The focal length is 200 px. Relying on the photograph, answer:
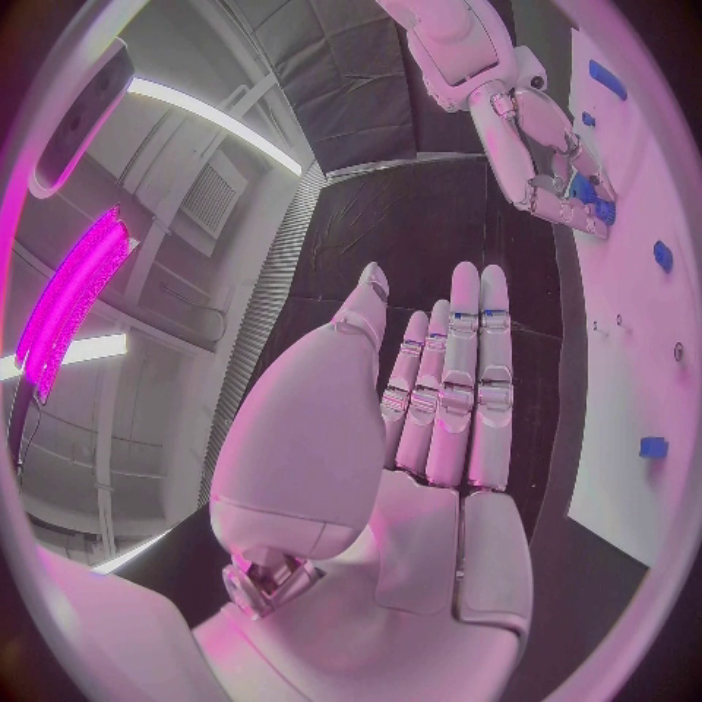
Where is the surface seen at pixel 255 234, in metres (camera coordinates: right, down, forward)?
(-0.942, -0.912, 1.627)

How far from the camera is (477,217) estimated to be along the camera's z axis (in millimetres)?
691

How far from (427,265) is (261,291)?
1.167 m

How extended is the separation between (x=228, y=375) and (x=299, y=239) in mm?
947

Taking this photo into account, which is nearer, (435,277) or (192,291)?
(435,277)

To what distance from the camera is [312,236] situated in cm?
120.1

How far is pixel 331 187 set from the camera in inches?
49.49

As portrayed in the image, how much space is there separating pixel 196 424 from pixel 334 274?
1482 mm

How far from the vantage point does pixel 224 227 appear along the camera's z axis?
1.555m

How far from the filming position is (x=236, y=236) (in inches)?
64.31

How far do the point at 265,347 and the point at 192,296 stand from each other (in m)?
1.016

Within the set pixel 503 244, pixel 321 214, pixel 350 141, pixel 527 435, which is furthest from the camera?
pixel 321 214

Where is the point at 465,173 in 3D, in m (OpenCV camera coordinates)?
(0.577, -0.750, 0.768)

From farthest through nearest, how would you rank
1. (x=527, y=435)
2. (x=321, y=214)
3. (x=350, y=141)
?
(x=321, y=214)
(x=350, y=141)
(x=527, y=435)

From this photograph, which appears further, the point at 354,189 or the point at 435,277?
the point at 354,189

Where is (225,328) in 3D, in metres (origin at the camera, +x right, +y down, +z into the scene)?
(-1.076, -0.174, 1.460)

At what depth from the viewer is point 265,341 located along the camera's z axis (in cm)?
117.2

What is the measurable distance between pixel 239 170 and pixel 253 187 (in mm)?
236

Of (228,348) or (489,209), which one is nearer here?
(489,209)

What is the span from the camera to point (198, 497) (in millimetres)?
1133

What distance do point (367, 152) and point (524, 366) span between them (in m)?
1.252

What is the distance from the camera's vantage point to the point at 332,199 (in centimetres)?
120.0

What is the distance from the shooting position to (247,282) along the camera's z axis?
1.462 metres
